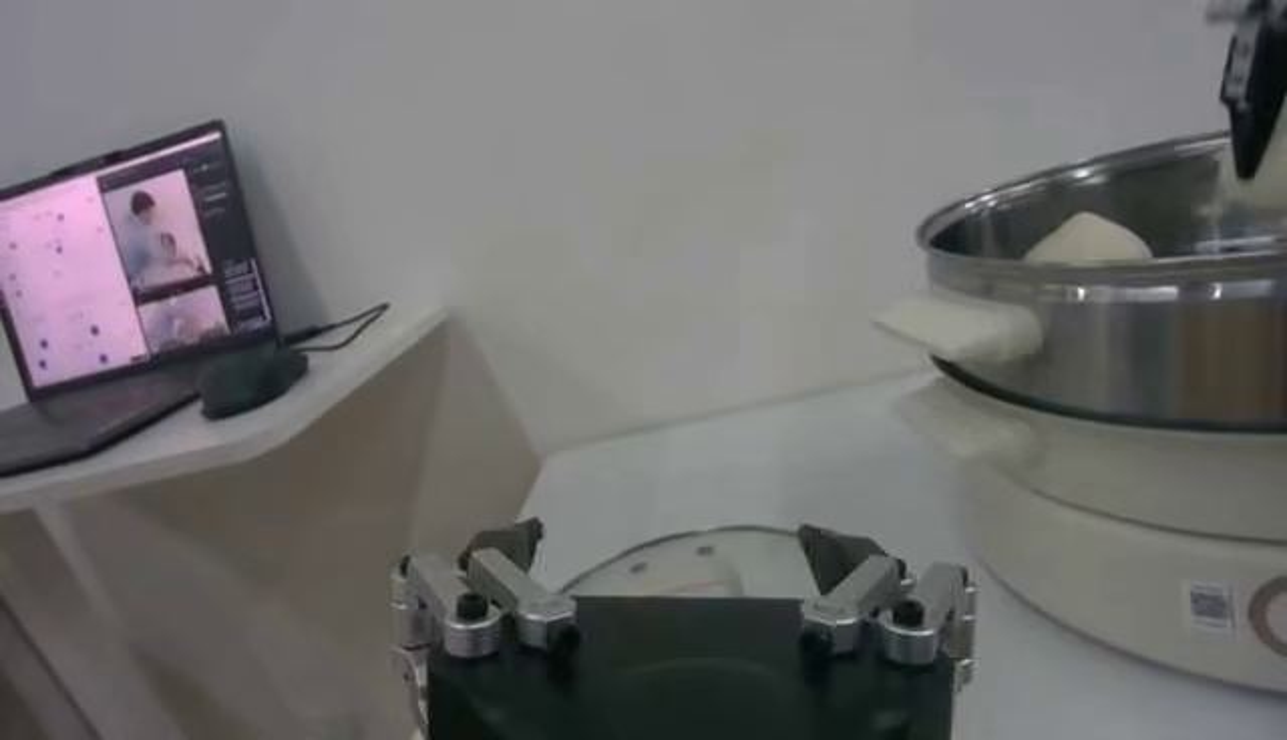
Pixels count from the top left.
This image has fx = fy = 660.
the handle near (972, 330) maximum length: 83 millimeters
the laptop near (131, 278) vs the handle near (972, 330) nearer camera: The handle
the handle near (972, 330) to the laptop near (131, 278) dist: 879 millimeters
